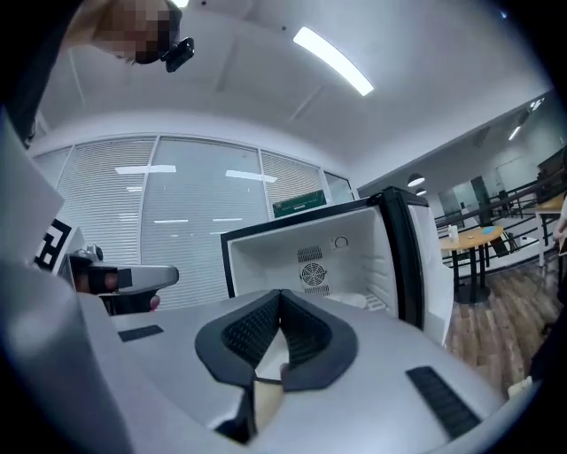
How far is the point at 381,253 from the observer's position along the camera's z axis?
0.259 meters

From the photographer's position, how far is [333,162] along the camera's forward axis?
235.0 centimetres

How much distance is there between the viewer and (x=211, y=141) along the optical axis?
1.193 m

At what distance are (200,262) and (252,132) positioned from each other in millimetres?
1649

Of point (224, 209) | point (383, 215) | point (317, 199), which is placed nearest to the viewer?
point (383, 215)

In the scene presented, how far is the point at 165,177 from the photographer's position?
0.895m

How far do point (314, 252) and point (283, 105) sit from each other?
8.216 ft

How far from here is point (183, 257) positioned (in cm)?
84.9

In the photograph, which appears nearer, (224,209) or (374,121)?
(224,209)

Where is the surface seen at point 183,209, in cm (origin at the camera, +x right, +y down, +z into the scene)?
(-79.1, -13.5, 93.1)

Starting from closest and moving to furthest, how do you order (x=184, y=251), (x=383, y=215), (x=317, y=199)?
(x=383, y=215) < (x=317, y=199) < (x=184, y=251)

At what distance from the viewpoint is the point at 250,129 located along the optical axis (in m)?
1.534

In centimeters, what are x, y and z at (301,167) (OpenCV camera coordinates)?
(27.9, -86.2, 183.9)

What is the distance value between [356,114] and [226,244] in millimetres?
2980

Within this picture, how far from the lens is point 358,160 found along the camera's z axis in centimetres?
238.4

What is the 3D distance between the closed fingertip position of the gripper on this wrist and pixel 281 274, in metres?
0.411

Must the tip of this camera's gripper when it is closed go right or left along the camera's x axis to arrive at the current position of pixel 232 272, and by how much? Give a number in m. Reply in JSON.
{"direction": "left", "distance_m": 0.122}

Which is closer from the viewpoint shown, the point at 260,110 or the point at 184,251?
the point at 184,251

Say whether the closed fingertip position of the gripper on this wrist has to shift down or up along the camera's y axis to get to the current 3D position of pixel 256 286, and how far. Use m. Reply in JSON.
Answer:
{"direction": "down", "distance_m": 0.140}

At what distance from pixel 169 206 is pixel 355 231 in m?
1.239

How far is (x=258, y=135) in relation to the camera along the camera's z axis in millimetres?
1570

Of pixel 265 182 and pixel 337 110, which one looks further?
pixel 337 110

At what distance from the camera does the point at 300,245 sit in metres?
0.492

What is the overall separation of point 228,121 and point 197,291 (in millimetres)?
1910

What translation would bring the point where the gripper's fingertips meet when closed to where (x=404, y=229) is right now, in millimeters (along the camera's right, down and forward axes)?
(239, -48, 97)

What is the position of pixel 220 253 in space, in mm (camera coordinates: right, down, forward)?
(-493, 211, 997)

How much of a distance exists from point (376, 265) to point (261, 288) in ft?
1.174
